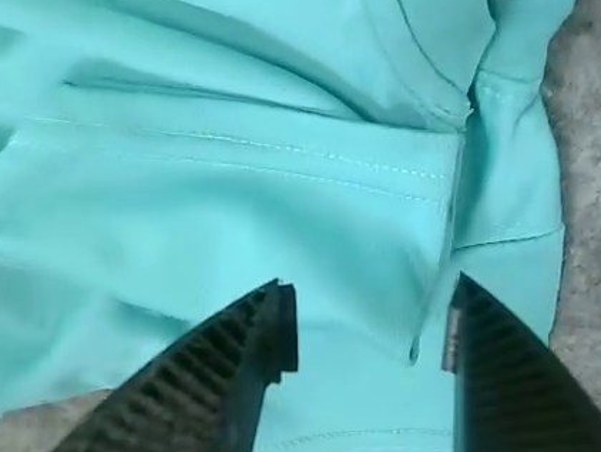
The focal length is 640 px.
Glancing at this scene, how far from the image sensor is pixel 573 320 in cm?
20.4

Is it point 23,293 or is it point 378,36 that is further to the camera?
point 23,293

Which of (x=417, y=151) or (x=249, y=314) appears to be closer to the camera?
(x=249, y=314)

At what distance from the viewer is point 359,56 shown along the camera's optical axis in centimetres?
15.3

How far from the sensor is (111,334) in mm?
199

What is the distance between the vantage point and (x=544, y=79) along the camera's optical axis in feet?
0.555

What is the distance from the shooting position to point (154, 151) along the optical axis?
168 mm

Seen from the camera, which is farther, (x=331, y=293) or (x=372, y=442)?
(x=372, y=442)

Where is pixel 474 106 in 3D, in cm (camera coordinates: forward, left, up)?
(16.5, -4.5, 3.1)

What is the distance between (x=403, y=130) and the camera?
0.535 ft

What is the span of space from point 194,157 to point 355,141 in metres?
0.042

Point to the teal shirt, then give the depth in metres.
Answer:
[174,91], 0.167 metres

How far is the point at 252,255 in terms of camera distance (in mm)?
168

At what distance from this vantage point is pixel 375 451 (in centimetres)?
23.7

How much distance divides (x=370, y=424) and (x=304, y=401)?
0.084ft

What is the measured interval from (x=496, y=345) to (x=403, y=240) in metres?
0.062

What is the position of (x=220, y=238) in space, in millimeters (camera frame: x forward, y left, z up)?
(170, 21, -3)

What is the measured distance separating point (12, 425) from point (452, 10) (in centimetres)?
21.6
